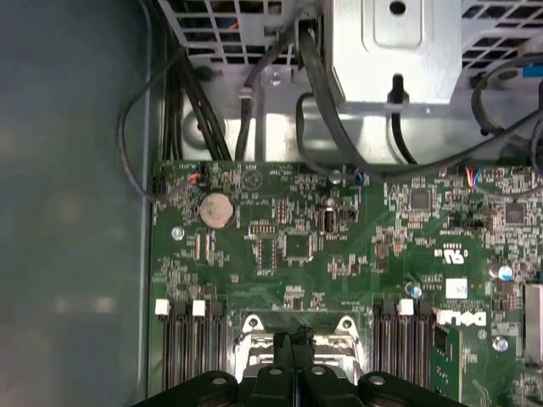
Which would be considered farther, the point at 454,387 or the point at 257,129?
the point at 257,129

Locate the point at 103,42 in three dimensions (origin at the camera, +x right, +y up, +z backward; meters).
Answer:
(-0.076, 0.075, -0.150)

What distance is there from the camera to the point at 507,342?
0.202 meters

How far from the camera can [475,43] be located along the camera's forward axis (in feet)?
0.601

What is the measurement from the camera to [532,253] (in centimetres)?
20.4

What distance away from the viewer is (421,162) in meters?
0.219

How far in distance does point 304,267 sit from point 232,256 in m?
0.044

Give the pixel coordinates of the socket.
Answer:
(343,325)

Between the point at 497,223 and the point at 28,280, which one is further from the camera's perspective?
the point at 497,223

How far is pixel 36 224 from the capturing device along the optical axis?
11.0cm

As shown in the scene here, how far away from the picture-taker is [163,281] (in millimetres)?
204

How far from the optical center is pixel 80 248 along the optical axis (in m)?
0.135

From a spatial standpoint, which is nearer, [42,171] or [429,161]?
[42,171]

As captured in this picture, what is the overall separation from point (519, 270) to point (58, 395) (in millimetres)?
246

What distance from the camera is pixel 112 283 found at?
0.533 feet

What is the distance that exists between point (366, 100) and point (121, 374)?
0.177 metres

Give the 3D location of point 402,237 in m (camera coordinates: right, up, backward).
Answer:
(0.081, -0.018, -0.205)

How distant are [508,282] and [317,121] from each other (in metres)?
0.152
